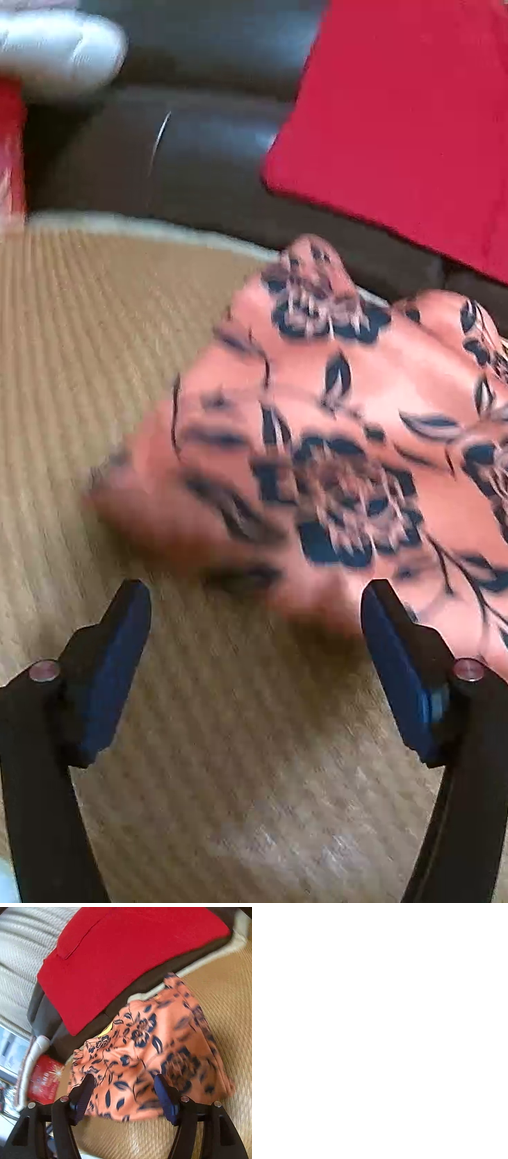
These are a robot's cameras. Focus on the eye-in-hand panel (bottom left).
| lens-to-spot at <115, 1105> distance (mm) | 177 |
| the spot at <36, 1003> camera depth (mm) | 652 |
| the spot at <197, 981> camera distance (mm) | 245 |
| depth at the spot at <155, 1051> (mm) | 187 |
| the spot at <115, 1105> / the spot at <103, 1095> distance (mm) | 44 |
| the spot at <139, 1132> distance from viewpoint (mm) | 146 |
